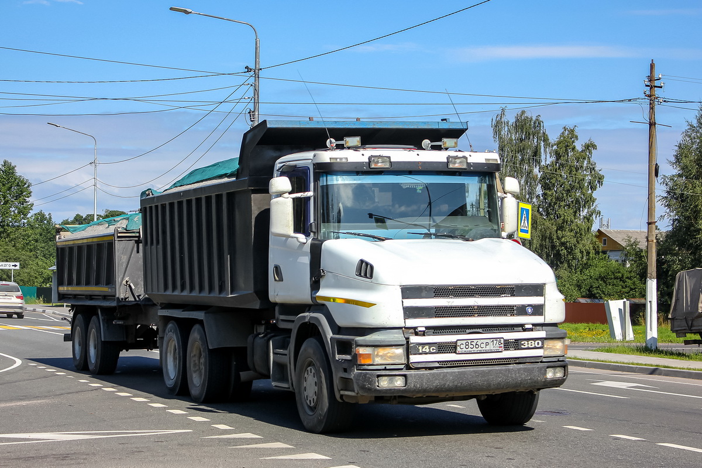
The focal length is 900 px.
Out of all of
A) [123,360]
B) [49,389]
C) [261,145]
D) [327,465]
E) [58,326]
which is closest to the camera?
[327,465]

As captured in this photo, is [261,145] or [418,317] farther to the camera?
[261,145]

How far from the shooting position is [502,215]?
960 cm

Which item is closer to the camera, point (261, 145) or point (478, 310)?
point (478, 310)

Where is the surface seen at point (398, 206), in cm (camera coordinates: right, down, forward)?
(49, -29, 930)

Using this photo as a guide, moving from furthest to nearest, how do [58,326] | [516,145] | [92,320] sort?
[516,145]
[58,326]
[92,320]

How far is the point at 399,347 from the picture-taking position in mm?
8180

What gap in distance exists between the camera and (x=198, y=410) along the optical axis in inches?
448

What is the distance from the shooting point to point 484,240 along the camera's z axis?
364 inches

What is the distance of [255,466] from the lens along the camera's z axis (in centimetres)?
727

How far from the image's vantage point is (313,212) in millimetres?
9281

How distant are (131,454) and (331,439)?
192 cm

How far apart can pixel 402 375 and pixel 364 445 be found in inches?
31.1

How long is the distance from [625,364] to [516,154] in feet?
153

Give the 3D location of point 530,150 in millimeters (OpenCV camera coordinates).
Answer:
(12935, -6036, 64625)

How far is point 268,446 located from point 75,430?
8.45ft

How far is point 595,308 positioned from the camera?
51062mm

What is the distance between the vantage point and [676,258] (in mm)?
49094

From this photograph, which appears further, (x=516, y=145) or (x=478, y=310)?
(x=516, y=145)

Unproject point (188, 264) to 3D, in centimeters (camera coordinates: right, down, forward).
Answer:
(-230, 43, 1273)

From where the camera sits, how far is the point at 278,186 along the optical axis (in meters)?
9.27

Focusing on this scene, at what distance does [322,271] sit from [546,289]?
2.21 m

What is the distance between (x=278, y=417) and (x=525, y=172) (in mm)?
56756
